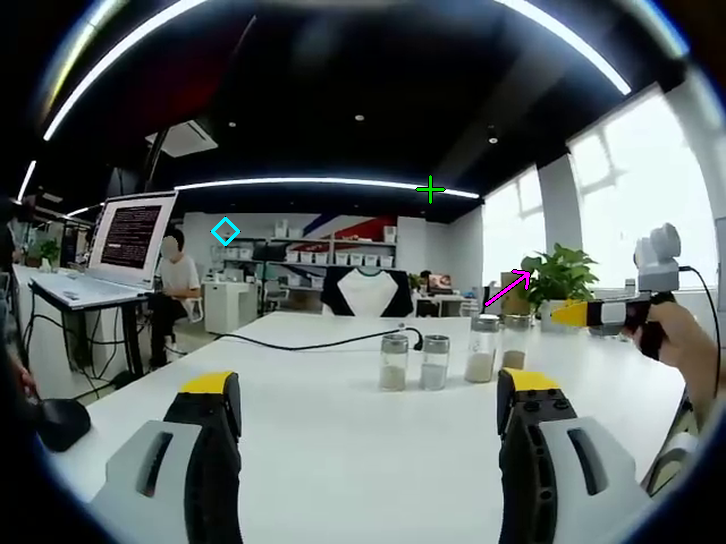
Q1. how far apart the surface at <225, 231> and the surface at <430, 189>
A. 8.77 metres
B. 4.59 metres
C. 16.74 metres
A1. B. 4.59 metres

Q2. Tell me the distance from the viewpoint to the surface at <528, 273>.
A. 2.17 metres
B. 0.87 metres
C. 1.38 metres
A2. B. 0.87 metres

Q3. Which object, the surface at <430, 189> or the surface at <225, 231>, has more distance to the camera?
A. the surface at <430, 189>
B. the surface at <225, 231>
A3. B. the surface at <225, 231>

